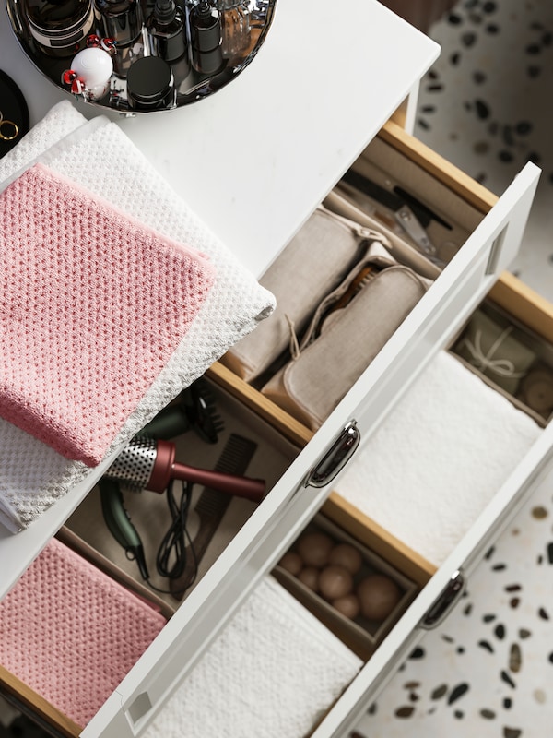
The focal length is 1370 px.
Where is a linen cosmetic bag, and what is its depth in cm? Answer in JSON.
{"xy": [346, 338], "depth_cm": 158.6}
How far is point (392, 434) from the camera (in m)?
1.752
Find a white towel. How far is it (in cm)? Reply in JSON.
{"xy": [439, 458], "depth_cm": 173.7}
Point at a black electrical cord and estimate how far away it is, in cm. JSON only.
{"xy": [176, 541], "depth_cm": 166.4}
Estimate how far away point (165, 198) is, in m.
1.364
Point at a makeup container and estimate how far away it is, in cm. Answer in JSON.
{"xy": [150, 85], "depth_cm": 139.2}
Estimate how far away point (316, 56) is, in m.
1.444
